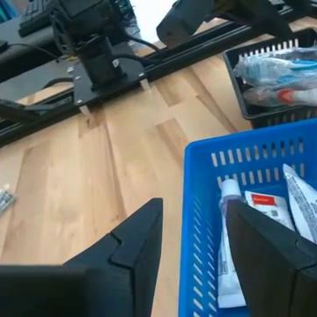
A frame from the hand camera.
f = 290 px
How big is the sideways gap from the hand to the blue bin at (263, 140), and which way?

6 centimeters to the right.

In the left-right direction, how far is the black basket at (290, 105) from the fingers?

10 centimeters to the right.

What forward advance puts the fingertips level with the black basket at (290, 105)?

~17 centimeters.

